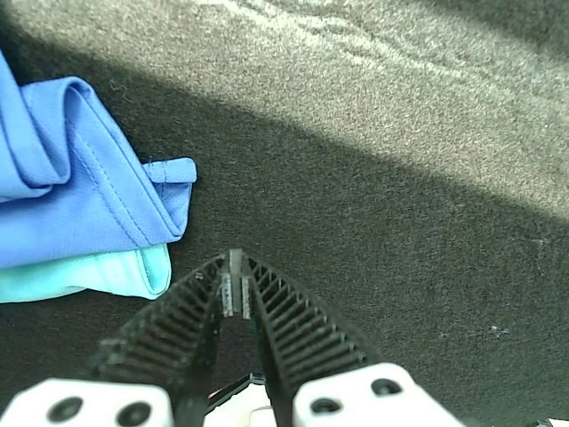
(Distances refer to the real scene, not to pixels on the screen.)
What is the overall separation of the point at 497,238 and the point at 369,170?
0.269 ft

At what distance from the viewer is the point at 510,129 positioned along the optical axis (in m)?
0.190

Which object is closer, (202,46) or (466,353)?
(202,46)

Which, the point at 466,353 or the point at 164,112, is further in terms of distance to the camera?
the point at 466,353

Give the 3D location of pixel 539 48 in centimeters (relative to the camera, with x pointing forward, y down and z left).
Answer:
(17.5, -6.9, -11.4)

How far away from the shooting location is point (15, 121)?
0.142 meters

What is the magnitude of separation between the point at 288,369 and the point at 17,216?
0.131 meters

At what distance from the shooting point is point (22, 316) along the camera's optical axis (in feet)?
0.741

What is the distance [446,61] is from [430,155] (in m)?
0.042

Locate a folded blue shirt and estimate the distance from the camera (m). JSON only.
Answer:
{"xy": [62, 187], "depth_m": 0.161}

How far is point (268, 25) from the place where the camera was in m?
0.167

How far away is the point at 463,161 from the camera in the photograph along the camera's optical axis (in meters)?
0.196

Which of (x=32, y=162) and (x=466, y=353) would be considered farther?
(x=466, y=353)

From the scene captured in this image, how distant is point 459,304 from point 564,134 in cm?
10.5

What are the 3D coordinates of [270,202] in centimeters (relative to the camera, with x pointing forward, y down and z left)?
(20.3, -0.3, 0.2)

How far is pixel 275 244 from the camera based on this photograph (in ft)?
0.702

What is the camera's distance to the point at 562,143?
0.633ft

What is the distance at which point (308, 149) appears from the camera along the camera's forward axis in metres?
0.191
